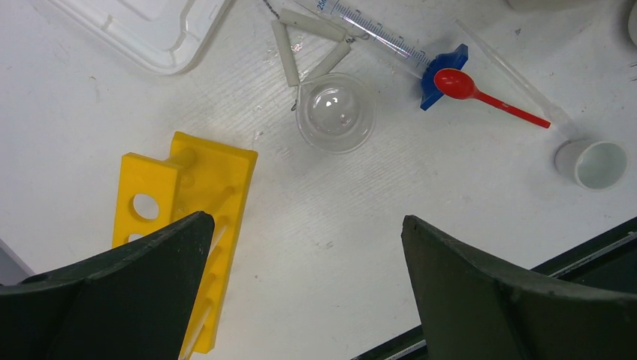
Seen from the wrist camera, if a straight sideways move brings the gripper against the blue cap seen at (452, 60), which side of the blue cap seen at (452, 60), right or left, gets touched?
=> Left.
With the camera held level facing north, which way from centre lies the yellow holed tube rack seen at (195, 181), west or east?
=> West.
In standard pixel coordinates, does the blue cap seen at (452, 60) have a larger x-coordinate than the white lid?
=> Yes.
